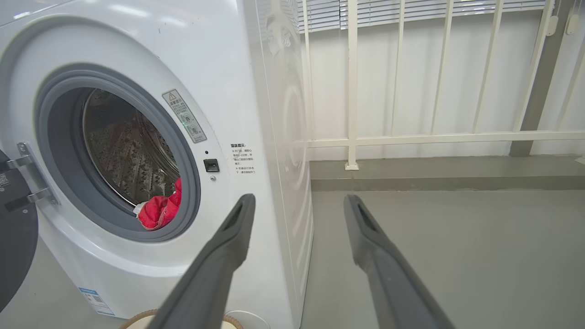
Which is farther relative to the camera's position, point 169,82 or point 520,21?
point 520,21

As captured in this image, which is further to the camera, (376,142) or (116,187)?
(376,142)

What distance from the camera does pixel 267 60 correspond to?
0.318 meters

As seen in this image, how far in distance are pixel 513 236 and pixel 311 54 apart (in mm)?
1050

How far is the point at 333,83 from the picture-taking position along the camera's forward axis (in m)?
1.082

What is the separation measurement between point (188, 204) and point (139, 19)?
28.1cm

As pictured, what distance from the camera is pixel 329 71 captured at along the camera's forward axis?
1065 mm

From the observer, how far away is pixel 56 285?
2.423 ft

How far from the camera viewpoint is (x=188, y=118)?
330mm

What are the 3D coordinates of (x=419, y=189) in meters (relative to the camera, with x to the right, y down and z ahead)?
(0.592, 0.126, 1.035)

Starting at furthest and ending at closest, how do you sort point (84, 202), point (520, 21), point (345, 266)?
point (520, 21) > point (345, 266) > point (84, 202)

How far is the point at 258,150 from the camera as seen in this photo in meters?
0.313

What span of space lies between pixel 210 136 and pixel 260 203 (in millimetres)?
127

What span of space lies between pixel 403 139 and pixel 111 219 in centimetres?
111.4

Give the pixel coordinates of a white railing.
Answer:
(411,136)

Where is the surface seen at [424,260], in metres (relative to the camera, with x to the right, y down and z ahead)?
(0.408, 0.301, 0.677)

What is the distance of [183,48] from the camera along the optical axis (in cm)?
27.4

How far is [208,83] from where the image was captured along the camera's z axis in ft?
0.939
